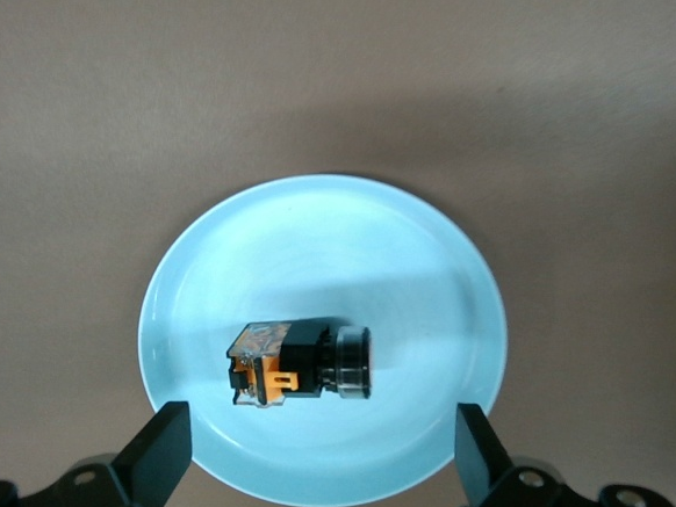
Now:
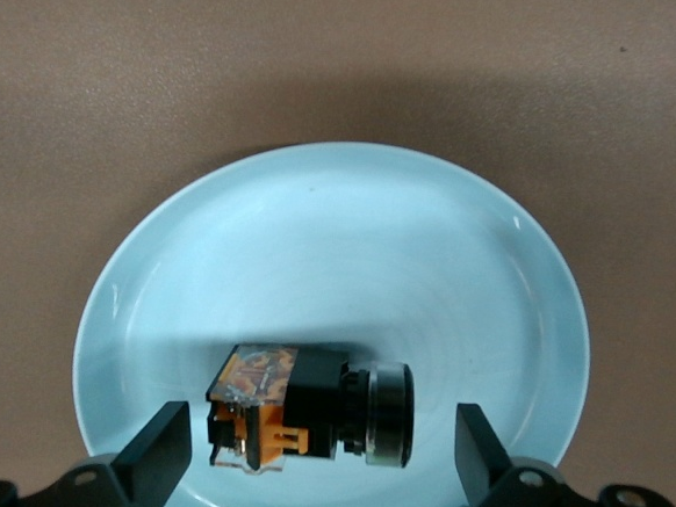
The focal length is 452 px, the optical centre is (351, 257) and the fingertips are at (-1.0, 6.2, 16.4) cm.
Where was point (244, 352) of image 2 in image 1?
[254, 327]
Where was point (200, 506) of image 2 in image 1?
[228, 444]
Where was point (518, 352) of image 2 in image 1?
[457, 316]
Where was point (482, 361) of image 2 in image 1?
[431, 325]
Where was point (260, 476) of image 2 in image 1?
[268, 409]
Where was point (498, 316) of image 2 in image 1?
[438, 290]
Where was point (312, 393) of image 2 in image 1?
[298, 349]
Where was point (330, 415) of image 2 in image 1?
[311, 362]
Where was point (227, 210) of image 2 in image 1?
[232, 228]
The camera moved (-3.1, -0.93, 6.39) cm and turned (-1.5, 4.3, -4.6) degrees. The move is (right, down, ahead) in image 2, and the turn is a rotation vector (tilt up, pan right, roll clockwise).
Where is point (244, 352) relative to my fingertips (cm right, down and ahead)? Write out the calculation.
Match in image 1: (254, 327)
Lens distortion: small
With the camera's turn undone = (254, 327) rotated by (1.5, -4.3, 4.6) degrees = (213, 307)
Disparity in y = 307 - 352 = -45 px
Pixels from centre = 307 - 257 = 50 px
Depth = (focal length * move down - pixels from centre * move ahead) / disparity = (452 * (-0.93) - 50 * 6.39) / (-45) = (-420.36 - 319.5) / (-45) = -739.86 / (-45) = 16.4 cm
Right of the camera = (x - centre x) * depth / focal length = (244 - 351) * 16.4 / 452 = -3.9 cm
Down from the camera = (y - centre y) * depth / focal length = (352 - 257) * 16.4 / 452 = 3.4 cm
From the fingertips = (right, down, depth) - fingertips = (-3.9, 3.4, 16.4) - (-1.0, 6.2, 16.4) = (-2.9, -2.8, 0.0) cm
Would the fingertips close on that exact spot? no
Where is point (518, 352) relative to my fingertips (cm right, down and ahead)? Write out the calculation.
Match in image 1: (457, 316)
Lens distortion: small
With the camera's turn undone = (457, 316) rotated by (1.5, -4.3, 4.6) degrees = (417, 310)
Disparity in x = 417 - 518 = -101 px
Pixels from centre = 417 - 351 = 66 px
Depth = (focal length * move right - pixels from centre * move ahead) / disparity = (452 * (-3.1) - 66 * 6.39) / (-101) = (-1401.2 - 421.74) / (-101) = -1822.94 / (-101) = 18.0 cm
Right of the camera = (x - centre x) * depth / focal length = (518 - 351) * 18.0 / 452 = 6.7 cm
Down from the camera = (y - centre y) * depth / focal length = (352 - 257) * 18.0 / 452 = 3.8 cm
From the fingertips = (right, down, depth) - fingertips = (6.7, 3.8, 18.0) - (-1.0, 6.2, 16.4) = (7.7, -2.4, 1.6) cm
Would the fingertips close on that exact spot? no
